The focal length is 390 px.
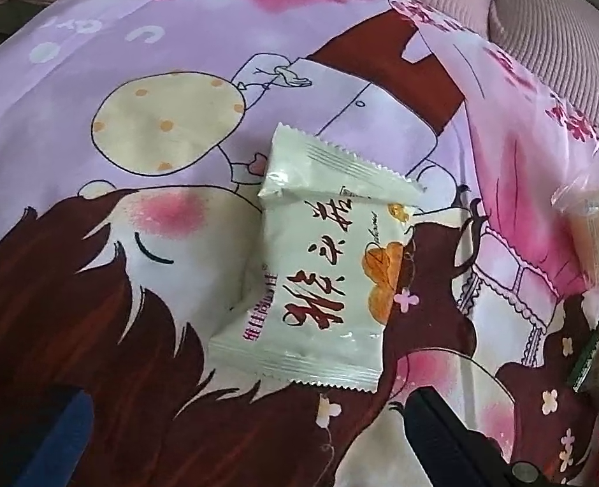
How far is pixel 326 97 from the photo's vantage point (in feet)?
0.585

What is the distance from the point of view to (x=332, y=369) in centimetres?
13.0

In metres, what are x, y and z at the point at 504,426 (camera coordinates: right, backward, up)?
(0.092, -0.139, -0.075)

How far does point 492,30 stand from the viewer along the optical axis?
14.26 inches

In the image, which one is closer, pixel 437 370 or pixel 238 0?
pixel 437 370

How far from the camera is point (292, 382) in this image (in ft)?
0.433

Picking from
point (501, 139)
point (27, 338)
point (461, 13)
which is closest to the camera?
point (27, 338)

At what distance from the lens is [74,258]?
0.411 ft

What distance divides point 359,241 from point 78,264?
101mm

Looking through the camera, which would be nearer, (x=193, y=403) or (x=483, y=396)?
(x=193, y=403)

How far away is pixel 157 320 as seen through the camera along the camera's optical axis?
0.412 ft

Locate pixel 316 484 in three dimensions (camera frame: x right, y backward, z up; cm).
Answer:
(0.8, -11.8, -8.3)

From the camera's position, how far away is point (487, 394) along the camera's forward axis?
14.4 cm

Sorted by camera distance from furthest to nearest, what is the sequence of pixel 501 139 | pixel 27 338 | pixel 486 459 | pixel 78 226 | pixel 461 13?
pixel 461 13 → pixel 501 139 → pixel 78 226 → pixel 27 338 → pixel 486 459

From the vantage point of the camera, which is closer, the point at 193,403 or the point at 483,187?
the point at 193,403

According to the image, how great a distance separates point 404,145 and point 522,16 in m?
0.400

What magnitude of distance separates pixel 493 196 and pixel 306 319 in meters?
0.124

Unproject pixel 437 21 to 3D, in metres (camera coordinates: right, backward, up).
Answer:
(0.114, -0.261, 0.176)

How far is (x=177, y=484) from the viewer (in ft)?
0.349

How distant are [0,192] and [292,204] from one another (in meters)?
0.122

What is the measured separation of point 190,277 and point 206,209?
0.027 m

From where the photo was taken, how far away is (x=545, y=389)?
0.492 ft

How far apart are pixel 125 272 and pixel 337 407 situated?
0.090 m
